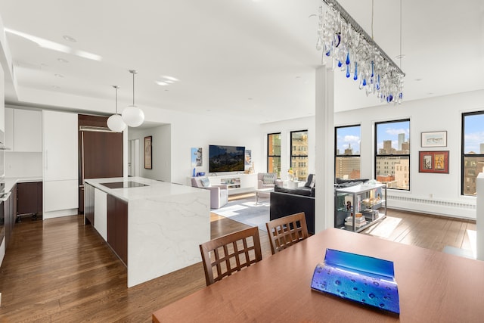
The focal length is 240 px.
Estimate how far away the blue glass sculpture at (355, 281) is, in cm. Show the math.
Edge pixels: (313, 271), (399, 297)
Actual size ~ 37.9 cm
Apparent size = sqrt((399 - 313)**2 + (297 - 271)**2) = 90 px
Distance from the camera = focal length * actual size / apparent size = 240 * 37.9 / 90 = 101.1 cm
